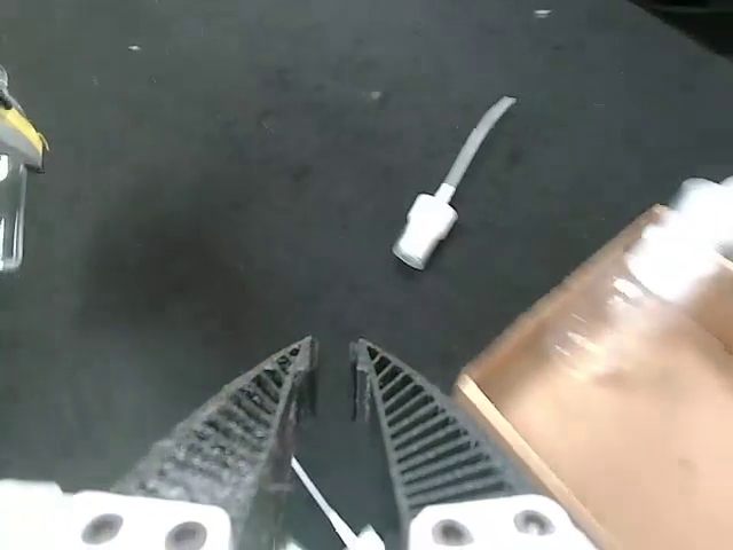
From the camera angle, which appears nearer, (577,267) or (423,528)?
(423,528)

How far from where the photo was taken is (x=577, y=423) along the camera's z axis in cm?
27.8

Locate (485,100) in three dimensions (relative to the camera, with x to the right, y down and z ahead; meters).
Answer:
(0.086, -0.115, 0.356)

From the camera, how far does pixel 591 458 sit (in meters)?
0.27

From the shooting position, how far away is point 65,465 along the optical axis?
0.29 meters

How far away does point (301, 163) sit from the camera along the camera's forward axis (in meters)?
0.35

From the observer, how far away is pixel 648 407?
27.7 centimetres

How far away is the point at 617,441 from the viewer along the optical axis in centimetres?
27.3

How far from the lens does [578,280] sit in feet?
0.99

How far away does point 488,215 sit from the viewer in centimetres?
32.5

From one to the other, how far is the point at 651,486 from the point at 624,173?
18.2 cm

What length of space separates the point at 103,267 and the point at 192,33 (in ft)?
0.64

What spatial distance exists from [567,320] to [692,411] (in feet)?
0.25

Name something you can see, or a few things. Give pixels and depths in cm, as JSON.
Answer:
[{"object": "cardboard box", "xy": [596, 390], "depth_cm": 28.3}]

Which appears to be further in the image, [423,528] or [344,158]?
[344,158]

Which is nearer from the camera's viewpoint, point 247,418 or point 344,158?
point 247,418

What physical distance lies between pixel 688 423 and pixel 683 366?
3.0 centimetres

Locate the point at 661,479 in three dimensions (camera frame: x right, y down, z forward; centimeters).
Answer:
(15.3, 10.7, 26.4)
